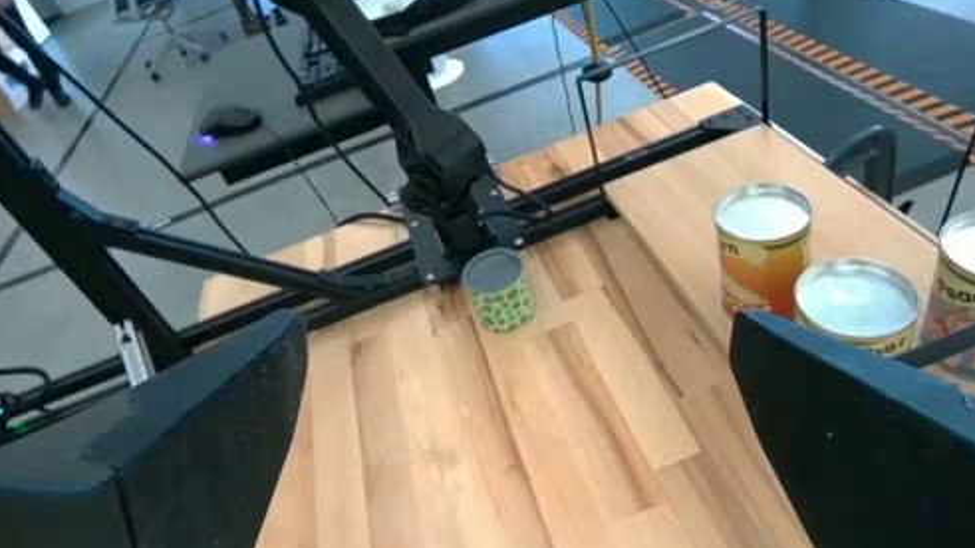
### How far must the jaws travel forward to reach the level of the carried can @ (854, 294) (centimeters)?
27

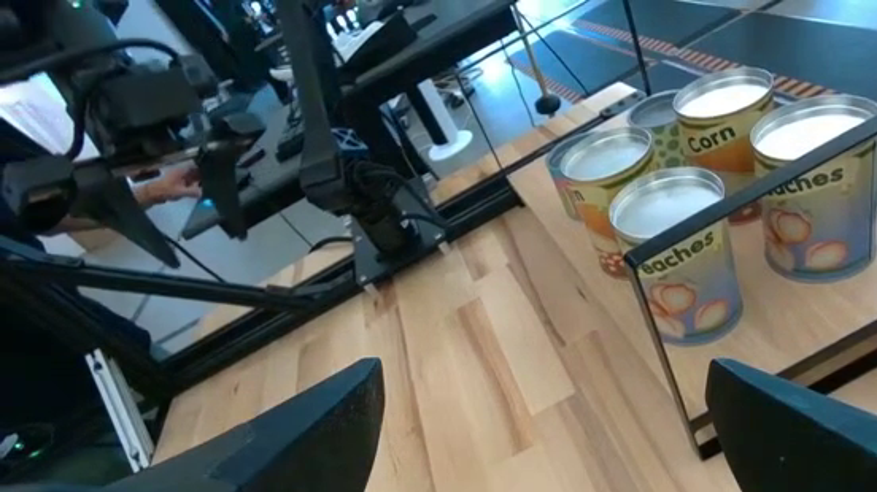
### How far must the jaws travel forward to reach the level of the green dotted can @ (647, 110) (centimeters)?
39

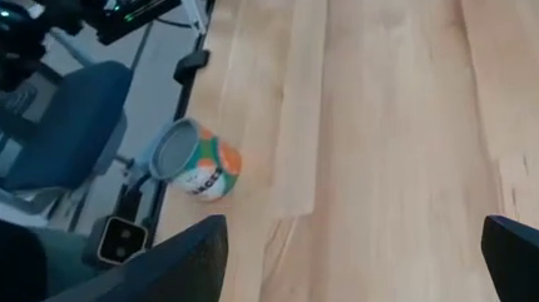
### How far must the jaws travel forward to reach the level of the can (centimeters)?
24

